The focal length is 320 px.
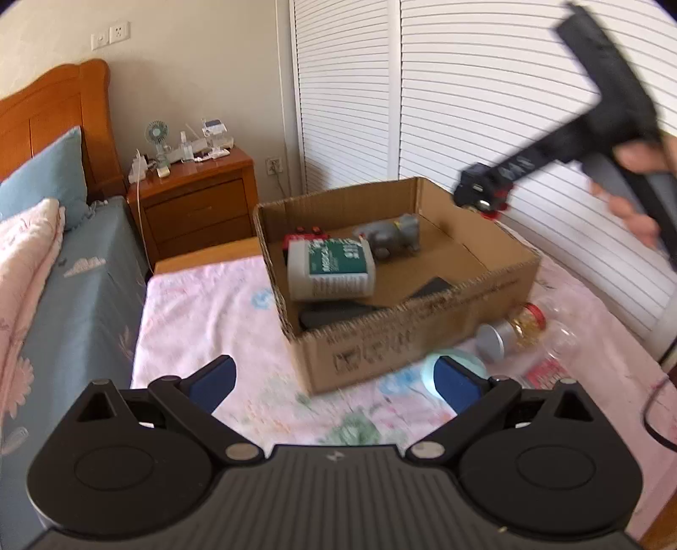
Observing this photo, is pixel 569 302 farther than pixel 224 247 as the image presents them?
No

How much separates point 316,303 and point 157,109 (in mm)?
1289

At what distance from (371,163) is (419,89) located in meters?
0.359

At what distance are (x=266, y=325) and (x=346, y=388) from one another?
113 mm

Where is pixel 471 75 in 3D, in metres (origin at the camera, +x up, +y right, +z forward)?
(0.425, 0.278, 0.498)

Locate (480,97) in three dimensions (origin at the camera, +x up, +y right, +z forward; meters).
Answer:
(0.376, 0.293, 0.510)

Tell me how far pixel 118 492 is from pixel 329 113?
1268mm

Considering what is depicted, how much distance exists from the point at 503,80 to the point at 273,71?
1.145 m

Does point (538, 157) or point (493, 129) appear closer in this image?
point (538, 157)

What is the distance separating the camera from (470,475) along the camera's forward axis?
0.160 feet

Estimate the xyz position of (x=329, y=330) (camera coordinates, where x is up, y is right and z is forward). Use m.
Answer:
(-0.031, -0.004, 0.210)

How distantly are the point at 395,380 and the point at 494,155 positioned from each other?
51.9cm

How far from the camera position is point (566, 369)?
0.240m

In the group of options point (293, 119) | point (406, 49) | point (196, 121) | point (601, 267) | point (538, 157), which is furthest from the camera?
point (293, 119)

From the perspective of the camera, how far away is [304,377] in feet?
0.762

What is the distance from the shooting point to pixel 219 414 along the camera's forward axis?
0.241 m

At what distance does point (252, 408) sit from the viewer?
0.812 feet

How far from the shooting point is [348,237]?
42.8 cm

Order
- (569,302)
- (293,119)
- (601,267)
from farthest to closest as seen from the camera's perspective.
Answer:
(293,119) > (601,267) > (569,302)

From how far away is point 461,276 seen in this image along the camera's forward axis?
34.3 centimetres

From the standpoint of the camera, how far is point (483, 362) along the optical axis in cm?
26.9

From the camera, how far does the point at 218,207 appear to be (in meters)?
1.071

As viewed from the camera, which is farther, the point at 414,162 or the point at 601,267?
the point at 414,162
